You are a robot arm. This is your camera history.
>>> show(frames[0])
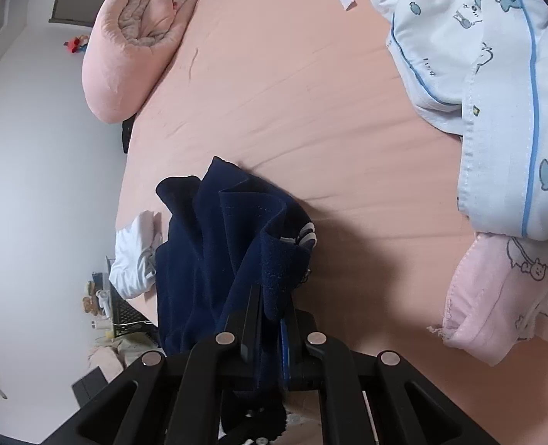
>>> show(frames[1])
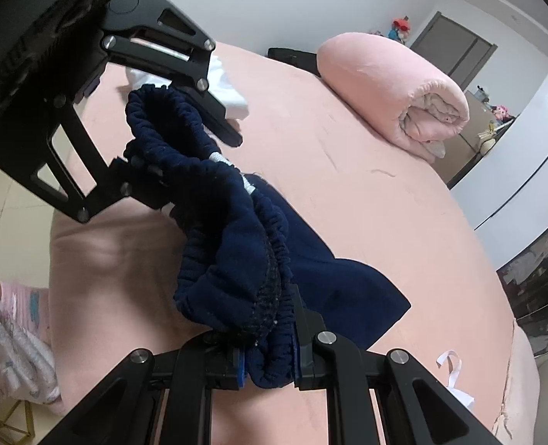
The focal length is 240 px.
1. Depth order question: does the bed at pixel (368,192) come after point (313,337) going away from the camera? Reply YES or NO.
YES
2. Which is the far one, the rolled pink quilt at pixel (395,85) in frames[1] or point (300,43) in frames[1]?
point (300,43) in frames[1]
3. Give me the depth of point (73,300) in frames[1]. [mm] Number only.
137
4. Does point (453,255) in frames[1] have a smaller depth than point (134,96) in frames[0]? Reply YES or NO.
YES
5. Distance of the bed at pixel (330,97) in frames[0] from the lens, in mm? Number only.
194
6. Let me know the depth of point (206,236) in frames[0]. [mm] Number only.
239
